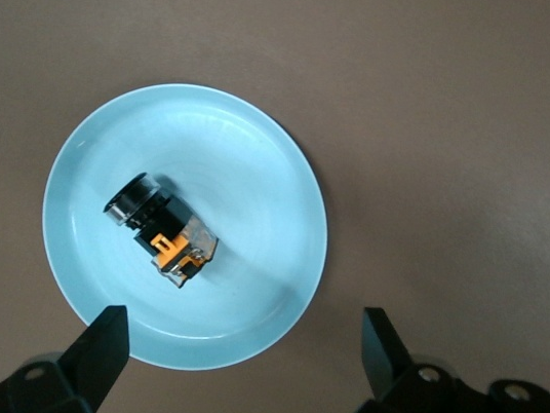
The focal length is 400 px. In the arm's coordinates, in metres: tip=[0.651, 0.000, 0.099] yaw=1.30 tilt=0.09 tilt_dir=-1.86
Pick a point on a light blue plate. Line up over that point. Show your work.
Light blue plate: at (212, 148)
Spot straight below the gripper: (268, 259)
Offset right in the image ≈ -0.035 m
Offset up in the image ≈ 0.073 m
Image right, in the arm's axes = (cos(yaw), sin(yaw)) = (cos(1.30), sin(1.30)) = (0.267, 0.964)
Image up, in the arm's axes = (-sin(yaw), cos(yaw)) = (-0.964, 0.267)
Move = offset right · image right + offset up · image up = -0.035 · (0.267, 0.964) + 0.073 · (-0.964, 0.267) = (-0.080, -0.014) m
Target = tip + move = (0.651, 0.000) + (-0.080, -0.014) = (0.571, -0.014) m
Distance to move = √((-0.080)² + (-0.014)²) = 0.081 m
Lined up to begin with (within 0.02 m)? 0.081 ≥ 0.02, so no
